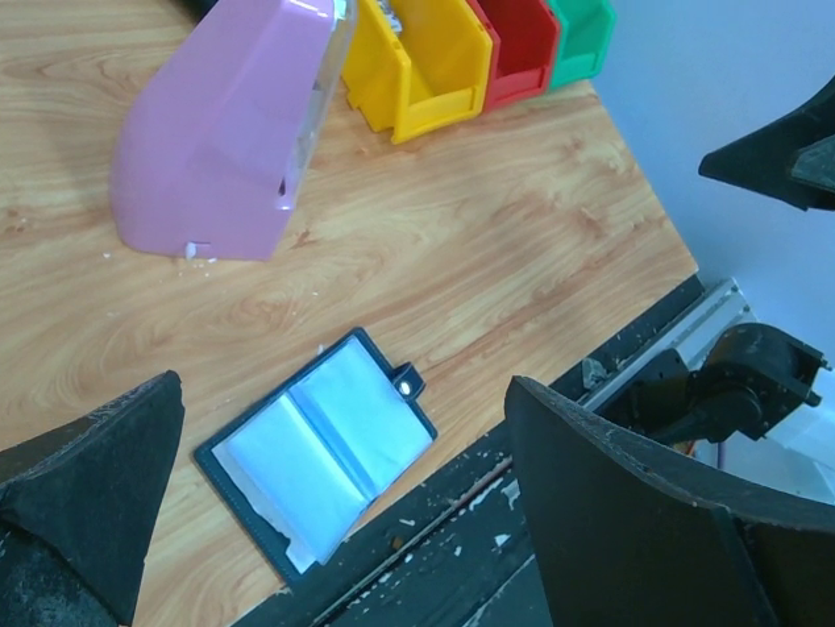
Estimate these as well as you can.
Question: left or right of the jaws: the metronome
Answer: Left.

Question: What is the forward (approach-axis) distance from the jaw tips to the metronome (centimetres)?
Answer: 17.5 cm.

